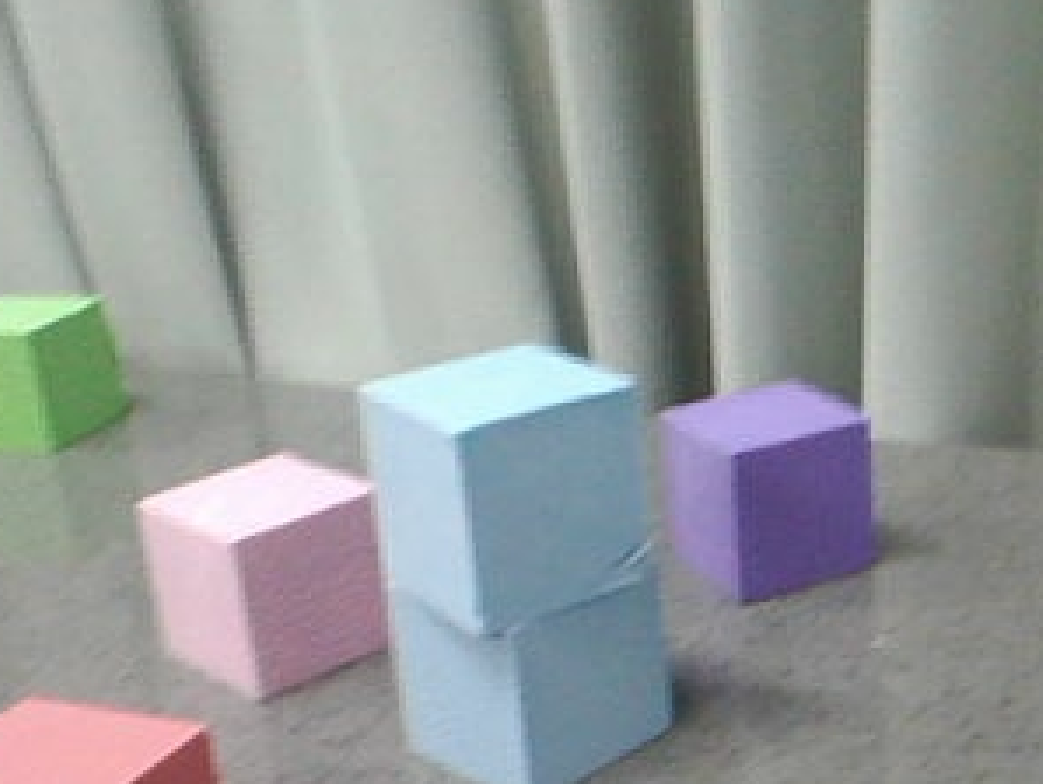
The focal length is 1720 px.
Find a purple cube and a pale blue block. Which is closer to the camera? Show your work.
Purple cube: at (768, 467), depth ≈ 62.1 cm
Pale blue block: at (502, 453), depth ≈ 47.3 cm
Depths: 47.3 < 62.1
Closer: pale blue block
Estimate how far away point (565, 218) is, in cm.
85.8
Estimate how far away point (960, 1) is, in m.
0.71
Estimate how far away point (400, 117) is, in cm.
84.4
